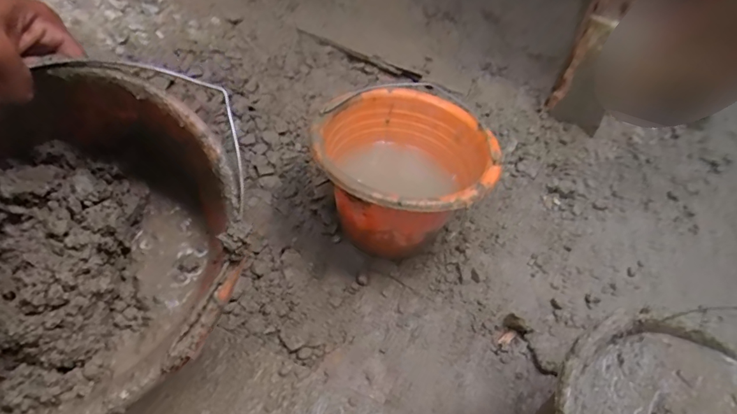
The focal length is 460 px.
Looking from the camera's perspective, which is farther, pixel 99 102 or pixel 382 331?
pixel 382 331

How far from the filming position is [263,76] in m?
0.800

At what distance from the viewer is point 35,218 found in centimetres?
34.1

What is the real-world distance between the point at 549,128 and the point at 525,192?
15.0 cm

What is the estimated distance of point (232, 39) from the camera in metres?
0.846

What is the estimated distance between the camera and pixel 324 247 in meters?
0.682

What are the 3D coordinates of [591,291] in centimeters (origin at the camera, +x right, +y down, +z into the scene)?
(33.7, 12.8, 69.2)

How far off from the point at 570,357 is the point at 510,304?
9.02 inches

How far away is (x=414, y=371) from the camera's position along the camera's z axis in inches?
22.23

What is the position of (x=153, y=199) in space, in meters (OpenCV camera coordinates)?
(-0.187, -0.007, 0.399)

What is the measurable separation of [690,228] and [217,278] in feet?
2.746

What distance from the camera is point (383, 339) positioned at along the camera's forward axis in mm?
593

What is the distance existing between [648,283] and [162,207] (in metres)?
0.714

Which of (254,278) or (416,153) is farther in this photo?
(416,153)

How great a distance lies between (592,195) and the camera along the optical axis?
0.812 meters

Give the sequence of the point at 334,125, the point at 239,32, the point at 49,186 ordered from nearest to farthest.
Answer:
the point at 49,186, the point at 334,125, the point at 239,32

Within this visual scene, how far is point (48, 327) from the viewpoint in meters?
0.302

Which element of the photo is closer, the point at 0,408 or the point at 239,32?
the point at 0,408

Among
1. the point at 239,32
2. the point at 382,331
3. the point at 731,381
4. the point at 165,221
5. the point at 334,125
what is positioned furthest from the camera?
the point at 239,32

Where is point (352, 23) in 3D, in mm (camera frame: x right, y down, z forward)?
(-34, -381, 952)

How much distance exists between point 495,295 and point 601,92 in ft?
1.413

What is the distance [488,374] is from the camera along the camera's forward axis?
22.89 inches

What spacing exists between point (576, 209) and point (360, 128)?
0.403m
